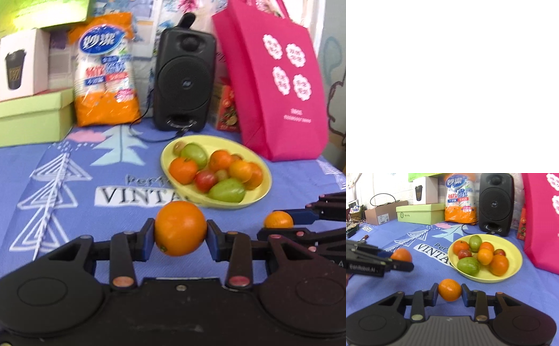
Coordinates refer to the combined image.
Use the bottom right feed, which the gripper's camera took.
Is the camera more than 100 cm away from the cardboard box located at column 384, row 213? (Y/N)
N

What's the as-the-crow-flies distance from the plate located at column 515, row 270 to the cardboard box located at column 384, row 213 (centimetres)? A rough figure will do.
74 cm

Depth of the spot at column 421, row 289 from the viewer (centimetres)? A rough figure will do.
19 cm

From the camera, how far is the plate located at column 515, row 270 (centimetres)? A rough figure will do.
20 cm

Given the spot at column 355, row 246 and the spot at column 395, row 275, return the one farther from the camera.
the spot at column 395, row 275

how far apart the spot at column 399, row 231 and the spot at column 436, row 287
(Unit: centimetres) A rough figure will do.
40 cm

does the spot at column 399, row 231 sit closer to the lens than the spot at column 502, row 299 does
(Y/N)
N

